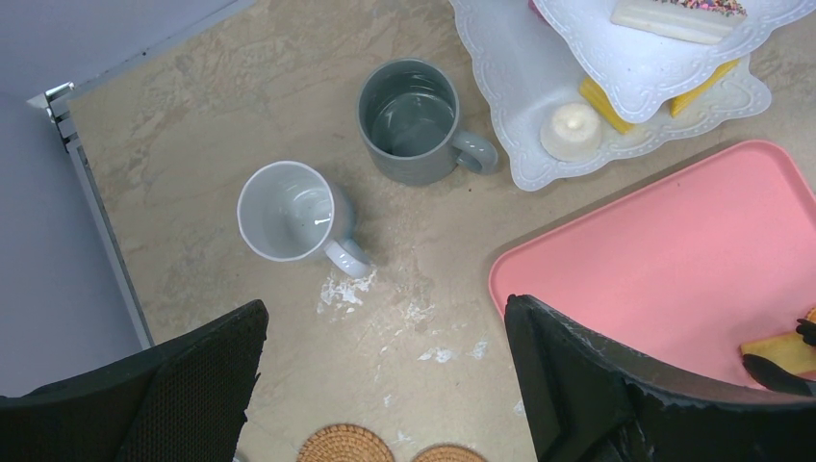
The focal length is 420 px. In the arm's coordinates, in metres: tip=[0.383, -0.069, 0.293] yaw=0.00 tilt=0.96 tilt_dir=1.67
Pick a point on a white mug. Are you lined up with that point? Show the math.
White mug: pixel (295, 212)
Where the gripper would land if lowered straight down: (440, 292)
Error right in the picture ≈ -0.152 m
Error up in the picture ≈ 0.082 m
Picture right, in the arm's axes = (cos(yaw), sin(yaw)) = (cos(0.00), sin(0.00)) = (1.000, 0.000)
Picture up, in the arm's axes = (-sin(yaw), cos(yaw)) = (0.000, 1.000)
Move = error right * picture right + error up * picture up = -0.152 * (1.000, 0.000) + 0.082 * (0.000, 1.000) = (-0.152, 0.082) m
Goal = tip + move = (0.383, -0.069) + (-0.152, 0.082) = (0.231, 0.013) m
Length of the move = sqrt((-0.152)^2 + 0.082^2) = 0.173 m
Lined up (within 0.02 m)? 0.173 >= 0.02, so no
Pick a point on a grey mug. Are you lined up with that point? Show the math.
Grey mug: pixel (409, 115)
Where the gripper would land if lowered straight down: (440, 292)
Error right in the picture ≈ -0.030 m
Error up in the picture ≈ 0.177 m
Picture right, in the arm's axes = (cos(yaw), sin(yaw)) = (cos(0.00), sin(0.00)) = (1.000, 0.000)
Picture up, in the arm's axes = (-sin(yaw), cos(yaw)) = (0.000, 1.000)
Move = error right * picture right + error up * picture up = -0.030 * (1.000, 0.000) + 0.177 * (0.000, 1.000) = (-0.030, 0.177) m
Goal = tip + move = (0.383, -0.069) + (-0.030, 0.177) = (0.353, 0.108) m
Length of the move = sqrt((-0.030)^2 + 0.177^2) = 0.180 m
Lined up (within 0.02 m)? 0.180 >= 0.02, so no
